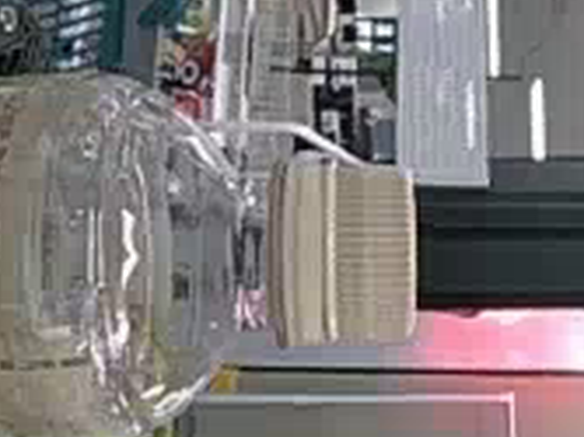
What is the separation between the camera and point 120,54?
60.2 centimetres

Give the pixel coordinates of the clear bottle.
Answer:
[120,246]

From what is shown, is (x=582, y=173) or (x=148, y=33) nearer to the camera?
(x=148, y=33)

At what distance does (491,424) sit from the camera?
2144 mm

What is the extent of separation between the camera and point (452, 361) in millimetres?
2239

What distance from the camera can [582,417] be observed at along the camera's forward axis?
2.102 m

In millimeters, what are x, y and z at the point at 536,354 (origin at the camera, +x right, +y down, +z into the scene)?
(739, 411, 2223)

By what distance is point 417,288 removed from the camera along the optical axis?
1603 millimetres

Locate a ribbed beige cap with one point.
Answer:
(340,249)

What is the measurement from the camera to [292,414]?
7.278 feet

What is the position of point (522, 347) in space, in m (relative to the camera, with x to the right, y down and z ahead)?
(0.698, 0.391, 2.232)

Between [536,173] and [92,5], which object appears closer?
[92,5]

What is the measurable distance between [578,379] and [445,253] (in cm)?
84.9

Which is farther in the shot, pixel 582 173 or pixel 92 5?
pixel 582 173

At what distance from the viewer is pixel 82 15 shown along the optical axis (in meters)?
0.617

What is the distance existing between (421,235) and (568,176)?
1.183 ft

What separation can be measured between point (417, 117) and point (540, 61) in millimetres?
5701

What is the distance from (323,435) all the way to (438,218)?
93.2cm

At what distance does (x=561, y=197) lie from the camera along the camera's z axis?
1.531 meters
